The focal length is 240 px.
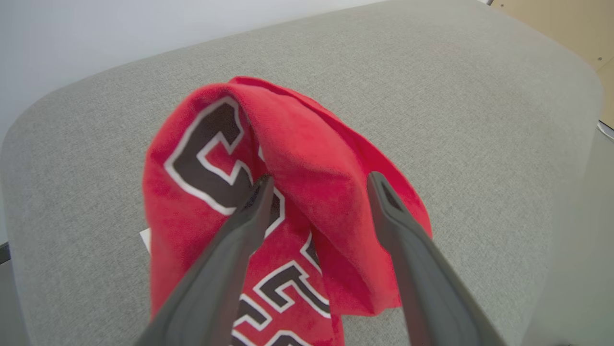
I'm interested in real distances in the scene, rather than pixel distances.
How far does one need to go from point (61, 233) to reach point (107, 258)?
42 mm

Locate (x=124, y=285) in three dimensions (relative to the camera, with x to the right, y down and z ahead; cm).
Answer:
(-10.7, 6.7, 13.3)

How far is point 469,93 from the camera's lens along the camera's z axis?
11.59 inches

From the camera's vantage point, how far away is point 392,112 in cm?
25.3

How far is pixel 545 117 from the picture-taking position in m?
0.292

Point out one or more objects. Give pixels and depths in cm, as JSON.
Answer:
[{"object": "seat", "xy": [431, 96], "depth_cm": 28.1}]

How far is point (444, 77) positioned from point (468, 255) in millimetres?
227

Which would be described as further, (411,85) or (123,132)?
(411,85)

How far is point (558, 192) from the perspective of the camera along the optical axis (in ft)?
0.791

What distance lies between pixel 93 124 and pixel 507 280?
0.358 m

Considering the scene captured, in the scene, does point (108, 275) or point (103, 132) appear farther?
point (103, 132)

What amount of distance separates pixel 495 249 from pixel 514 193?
71 mm

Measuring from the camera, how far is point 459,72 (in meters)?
0.315

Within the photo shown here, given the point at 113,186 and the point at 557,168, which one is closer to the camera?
the point at 113,186

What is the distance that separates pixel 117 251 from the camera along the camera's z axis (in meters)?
0.145

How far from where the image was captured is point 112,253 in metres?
0.144

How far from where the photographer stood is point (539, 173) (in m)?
0.247

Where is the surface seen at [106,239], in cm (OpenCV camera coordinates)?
(-13.1, 4.5, 14.9)
